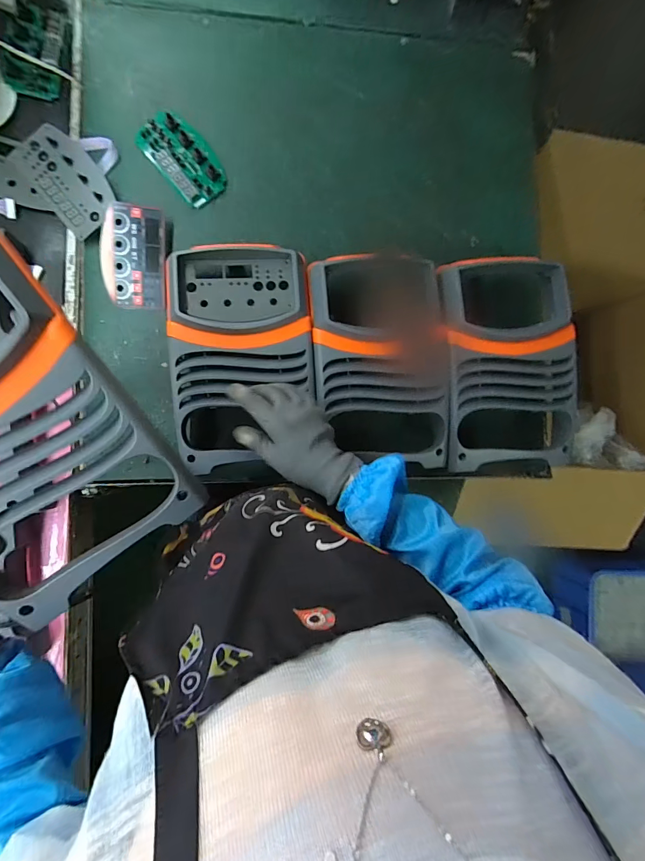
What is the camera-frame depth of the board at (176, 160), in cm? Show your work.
Edges: (148, 119), (219, 197)
Actual size across the line of sight ~ 16.2 cm
Size in pixels = sqrt((219 - 148)**2 + (197 - 119)**2) = 105 px
Focal length ~ 380 px
Depth = focal length * actual size / size in pixels = 380 * 16.2 / 105 = 58.6 cm
